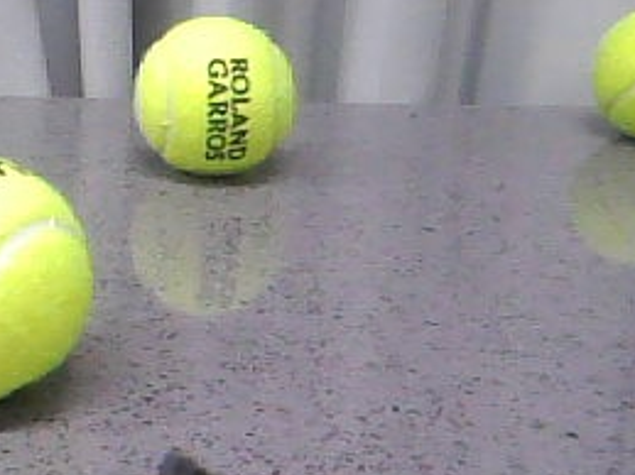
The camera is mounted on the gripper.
What's the camera's distance to the surface at column 628, row 415? I need it in mm.

Depth: 344 mm.

What's the camera's distance to the surface at column 349, row 199? I need it in mm.

Depth: 504 mm.

What's the camera's distance to the surface at column 471, row 312? I need it in mm.

Depth: 404 mm.

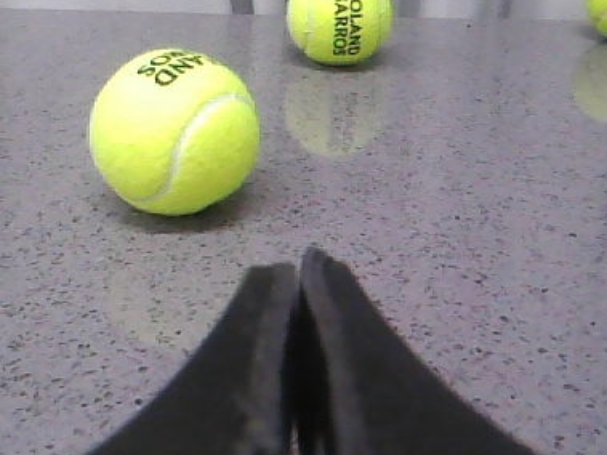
What's the camera's distance to the surface at column 599, row 199? I need it in mm.

Depth: 352 mm.

What's the camera's distance to the surface at column 327, row 450? I need it in mm.

Depth: 86 mm.

What's the camera's distance to the surface at column 28, row 148? I need it in mm.

Depth: 382 mm.

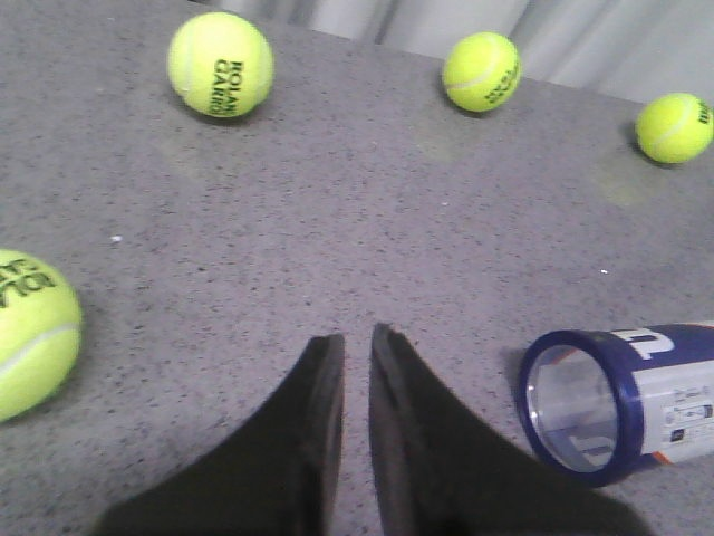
What's the camera's distance to the surface at column 29, row 442? I need it in mm.

Depth: 232 mm.

What's the camera's distance to the surface at column 118, row 432? I need it in mm.

Depth: 246 mm.

What's the camera's distance to the surface at column 504, row 132? I need it in mm.

Depth: 499 mm.

